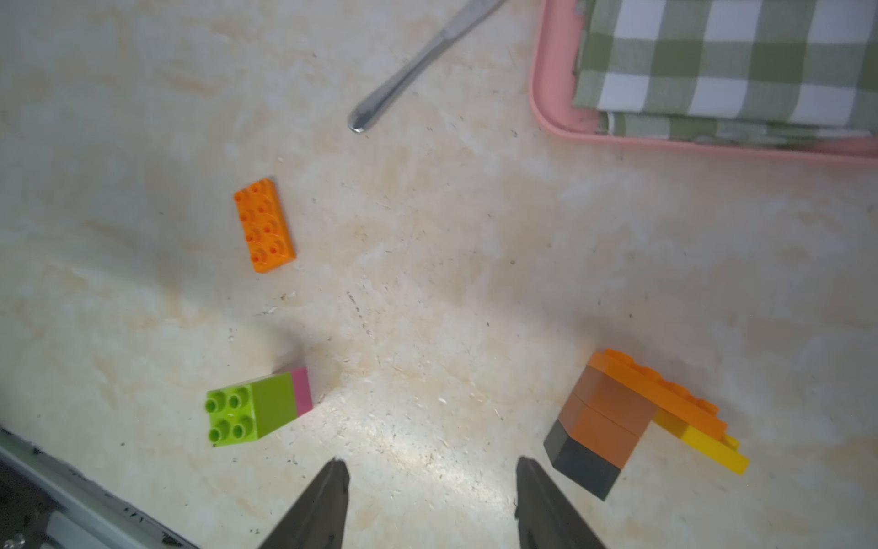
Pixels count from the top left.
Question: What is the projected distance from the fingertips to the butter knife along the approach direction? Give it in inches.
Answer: 8.0 inches

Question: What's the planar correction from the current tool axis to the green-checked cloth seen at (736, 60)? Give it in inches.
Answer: 6.7 inches right; 4.7 inches up

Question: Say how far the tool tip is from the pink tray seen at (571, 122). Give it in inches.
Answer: 8.3 inches

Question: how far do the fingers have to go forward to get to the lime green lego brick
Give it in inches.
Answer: 2.8 inches

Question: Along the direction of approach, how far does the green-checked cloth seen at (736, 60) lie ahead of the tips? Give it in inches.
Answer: 5.9 inches

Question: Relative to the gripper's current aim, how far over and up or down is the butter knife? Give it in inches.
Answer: 2.2 inches left; 3.8 inches up

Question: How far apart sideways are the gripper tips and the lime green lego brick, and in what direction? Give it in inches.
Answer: 4.4 inches left

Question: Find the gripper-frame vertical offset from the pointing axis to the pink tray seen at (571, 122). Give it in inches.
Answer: 3.5 inches up

